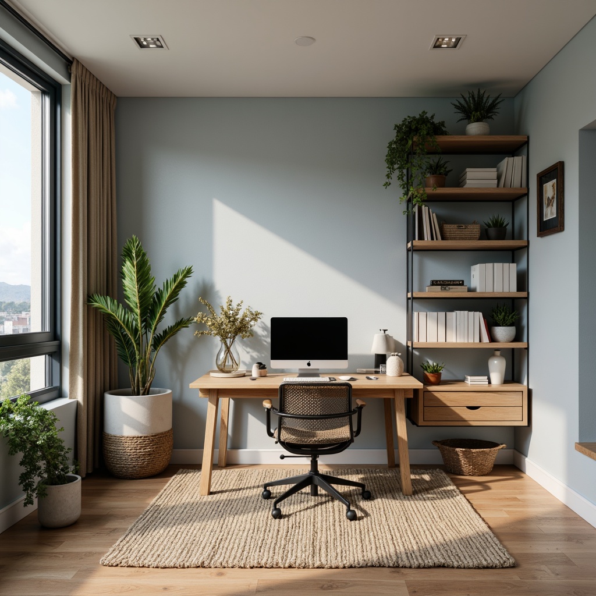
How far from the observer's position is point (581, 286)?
9.98 feet

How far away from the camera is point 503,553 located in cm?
248

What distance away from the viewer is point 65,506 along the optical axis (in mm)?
2789

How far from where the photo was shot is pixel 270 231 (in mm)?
4070

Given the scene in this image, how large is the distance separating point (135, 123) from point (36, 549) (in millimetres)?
3037

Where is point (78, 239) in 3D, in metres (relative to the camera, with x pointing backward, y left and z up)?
(-3.47, 1.46, 0.39)

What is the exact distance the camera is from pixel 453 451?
12.1 ft

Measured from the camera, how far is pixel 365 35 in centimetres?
314

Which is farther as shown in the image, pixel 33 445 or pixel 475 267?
pixel 475 267

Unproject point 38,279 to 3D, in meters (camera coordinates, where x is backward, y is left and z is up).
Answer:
(-3.36, 1.67, 0.12)

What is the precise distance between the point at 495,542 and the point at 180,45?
3354mm

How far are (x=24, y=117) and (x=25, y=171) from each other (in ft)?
1.11

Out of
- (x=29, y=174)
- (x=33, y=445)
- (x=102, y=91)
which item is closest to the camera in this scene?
(x=33, y=445)

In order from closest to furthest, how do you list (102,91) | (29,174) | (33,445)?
(33,445) < (29,174) < (102,91)

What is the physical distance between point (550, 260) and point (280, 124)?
7.24 ft

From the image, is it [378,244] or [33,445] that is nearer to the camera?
[33,445]

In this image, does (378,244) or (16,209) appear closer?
(16,209)

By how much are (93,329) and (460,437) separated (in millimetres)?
2842

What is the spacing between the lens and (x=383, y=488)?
3.38 m

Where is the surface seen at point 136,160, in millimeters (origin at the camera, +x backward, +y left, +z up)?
(-4102, 1267, 1075)

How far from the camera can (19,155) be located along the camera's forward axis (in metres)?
3.16

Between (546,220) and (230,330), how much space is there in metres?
2.29

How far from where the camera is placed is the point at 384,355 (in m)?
3.88
